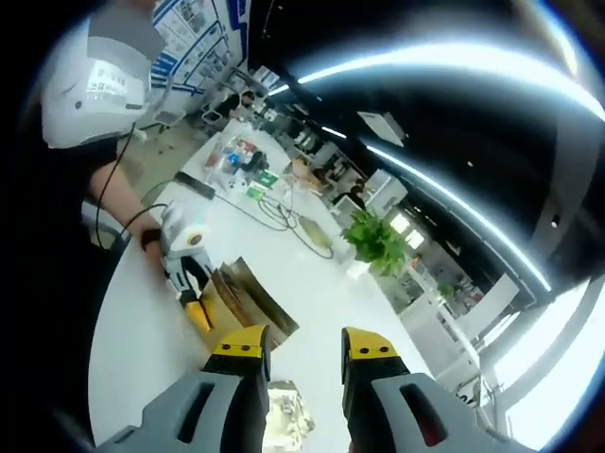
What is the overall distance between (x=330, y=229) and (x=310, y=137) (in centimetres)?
519.0

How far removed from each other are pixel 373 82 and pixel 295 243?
3.39 meters

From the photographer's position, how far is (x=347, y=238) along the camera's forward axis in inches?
36.36

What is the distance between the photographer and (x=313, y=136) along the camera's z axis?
5638 millimetres

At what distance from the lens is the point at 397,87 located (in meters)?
2.31

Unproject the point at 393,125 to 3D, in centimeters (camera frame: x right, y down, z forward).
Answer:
(162.6, -216.2, 335.4)

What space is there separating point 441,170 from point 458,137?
4.137 feet

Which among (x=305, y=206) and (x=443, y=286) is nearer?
(x=305, y=206)

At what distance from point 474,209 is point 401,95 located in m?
2.65

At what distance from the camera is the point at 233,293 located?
21.9 centimetres

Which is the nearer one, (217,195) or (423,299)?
(217,195)

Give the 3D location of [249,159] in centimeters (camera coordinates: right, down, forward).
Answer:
(-39.7, -46.2, 116.4)

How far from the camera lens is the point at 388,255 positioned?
83.1cm

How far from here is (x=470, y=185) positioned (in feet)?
9.22

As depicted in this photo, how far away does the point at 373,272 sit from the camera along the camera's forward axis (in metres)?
0.87

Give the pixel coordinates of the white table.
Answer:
(142, 349)

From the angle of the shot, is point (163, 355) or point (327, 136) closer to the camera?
point (163, 355)

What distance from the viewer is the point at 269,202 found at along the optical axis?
97.9cm
